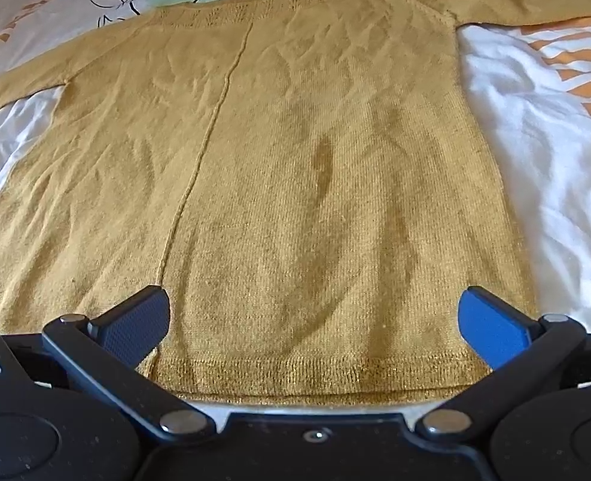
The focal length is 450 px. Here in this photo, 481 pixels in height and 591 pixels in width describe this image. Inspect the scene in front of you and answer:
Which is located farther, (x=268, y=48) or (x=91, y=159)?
(x=268, y=48)

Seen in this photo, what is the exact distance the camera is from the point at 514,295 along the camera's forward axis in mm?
185

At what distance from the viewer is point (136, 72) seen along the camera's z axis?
39.3 cm

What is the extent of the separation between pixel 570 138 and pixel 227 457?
263 mm

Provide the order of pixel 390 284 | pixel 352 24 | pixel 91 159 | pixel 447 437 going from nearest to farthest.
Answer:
1. pixel 447 437
2. pixel 390 284
3. pixel 91 159
4. pixel 352 24

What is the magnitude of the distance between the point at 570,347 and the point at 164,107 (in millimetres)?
336

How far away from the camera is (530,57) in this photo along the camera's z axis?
0.942 ft

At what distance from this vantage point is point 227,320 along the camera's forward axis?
0.21 m

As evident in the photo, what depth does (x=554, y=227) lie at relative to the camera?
20.4cm

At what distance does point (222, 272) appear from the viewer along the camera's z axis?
222 mm

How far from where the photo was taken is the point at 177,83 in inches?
14.18

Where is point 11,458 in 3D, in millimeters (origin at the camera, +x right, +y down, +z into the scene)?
(-38, 31, 46)

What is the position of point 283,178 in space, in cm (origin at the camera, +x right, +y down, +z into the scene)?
(-0.7, -3.4, 24.9)

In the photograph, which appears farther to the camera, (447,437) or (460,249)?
(460,249)

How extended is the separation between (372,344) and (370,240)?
0.05 m

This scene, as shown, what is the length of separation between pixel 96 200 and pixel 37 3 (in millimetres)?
674

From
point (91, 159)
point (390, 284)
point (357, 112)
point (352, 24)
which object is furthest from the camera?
point (352, 24)

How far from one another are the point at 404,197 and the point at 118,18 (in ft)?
1.60

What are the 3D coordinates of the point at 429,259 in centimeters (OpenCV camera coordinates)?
(6.4, 1.0, 20.7)

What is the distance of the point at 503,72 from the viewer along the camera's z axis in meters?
0.28

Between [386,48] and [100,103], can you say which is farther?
[100,103]

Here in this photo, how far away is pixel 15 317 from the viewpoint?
228 mm

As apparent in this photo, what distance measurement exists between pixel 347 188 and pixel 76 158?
21.7cm
